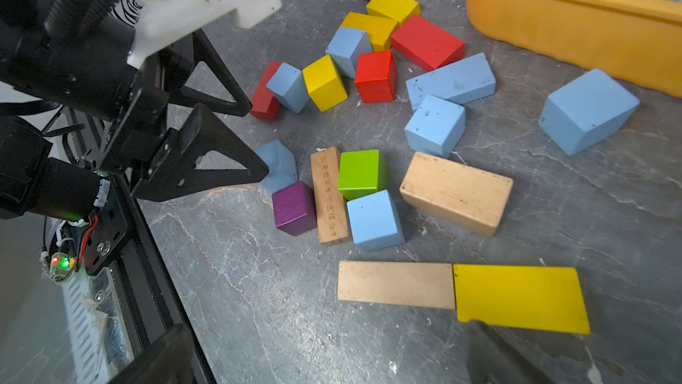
Would the blue cube at (275, 155) take up more of the picture if it were relocated to the light-blue cube at (587, 109)'s position?
A. no
B. yes
B
Reading the camera's view from left to right, is the gripper reached after the light-blue cube at (587, 109)?
A. yes
B. no
B
In the camera's view, should the gripper head left or right to get from the blue cube at (275, 155) to the light-blue cube at (587, 109)?
A. left
B. right
B
If the picture loses rows of pixels from its bottom, does the blue block at (464, 82) outlast the blue cube at (275, 155)?
A. no
B. yes
B
If the photo is trimmed a little at a time from the bottom, which of the blue cube at (275, 155) or the blue block at (464, 82) gets cut off first?
A. the blue block
B. the blue cube
B
If two balls were rolled at equal speed straight from the camera, one to the blue cube at (275, 155) and one to the light-blue cube at (587, 109), which object would be hit later, the light-blue cube at (587, 109) or the blue cube at (275, 155)?
A. the blue cube
B. the light-blue cube
A
